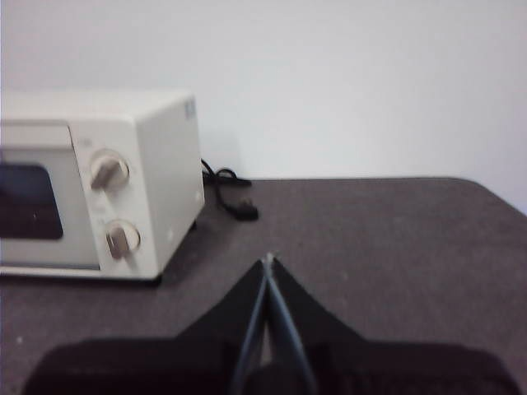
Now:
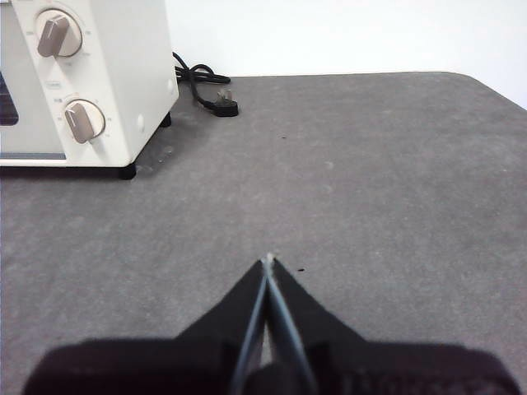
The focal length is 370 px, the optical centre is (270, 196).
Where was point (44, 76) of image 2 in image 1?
[92, 204]
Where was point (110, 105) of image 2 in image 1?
[146, 226]
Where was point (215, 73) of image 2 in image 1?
[238, 177]
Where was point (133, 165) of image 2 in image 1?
[160, 276]
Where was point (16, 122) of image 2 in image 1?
[59, 237]
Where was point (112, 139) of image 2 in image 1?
[144, 254]
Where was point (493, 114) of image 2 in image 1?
[502, 224]
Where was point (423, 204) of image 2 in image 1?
[436, 324]
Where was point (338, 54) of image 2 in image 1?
[351, 161]
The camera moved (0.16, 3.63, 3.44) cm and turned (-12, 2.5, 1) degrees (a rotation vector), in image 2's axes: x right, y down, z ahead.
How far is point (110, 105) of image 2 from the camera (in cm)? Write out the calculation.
Match in image 1: (146, 226)
Lens distortion: small
Corrected for the turn = (146, 226) rotated by (12, -2.5, -1) degrees = (127, 150)
Disparity in y = 150 − 105 = 45 px
Pixels from centre = 150 − 196 = -46 px
Depth = (focal length × move down − pixels from centre × move ahead) ÷ disparity = (370 × 3.63 − (-46) × 3.44) ÷ 45 = (1343.1 − (-158.24)) ÷ 45 = 1501.34 ÷ 45 = 33.4 cm
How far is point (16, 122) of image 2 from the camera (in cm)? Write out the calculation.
Match in image 1: (59, 237)
Lens distortion: small
Corrected for the turn = (59, 237) rotated by (12, -2.5, -1) degrees = (38, 163)
Disparity in y = 163 − 122 = 41 px
Pixels from centre = 163 − 196 = -33 px
Depth = (focal length × move down − pixels from centre × move ahead) ÷ disparity = (370 × 3.63 − (-33) × 3.44) ÷ 41 = (1343.1 − (-113.52)) ÷ 41 = 1456.62 ÷ 41 = 35.5 cm
